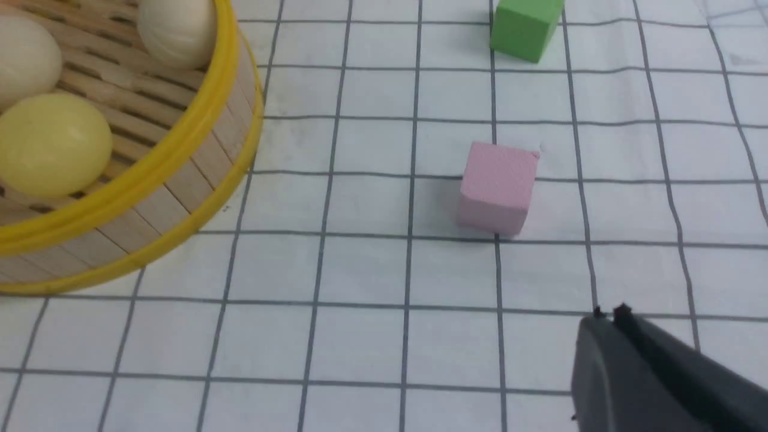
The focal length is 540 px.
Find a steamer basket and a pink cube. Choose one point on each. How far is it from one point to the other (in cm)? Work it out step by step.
Steamer basket: at (180, 164), depth ≈ 26.6 cm
Pink cube: at (500, 171), depth ≈ 27.8 cm
Difference across the image ≈ 15.8 cm
Depth difference = 27.8 − 26.6 = 1.2 cm
Straight-line distance = √(difference across the image² + depth difference²) = √(15.8² + 1.2²) = 15.8 cm
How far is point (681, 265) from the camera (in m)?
0.287
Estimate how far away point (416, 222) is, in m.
0.305
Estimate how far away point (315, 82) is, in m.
0.351
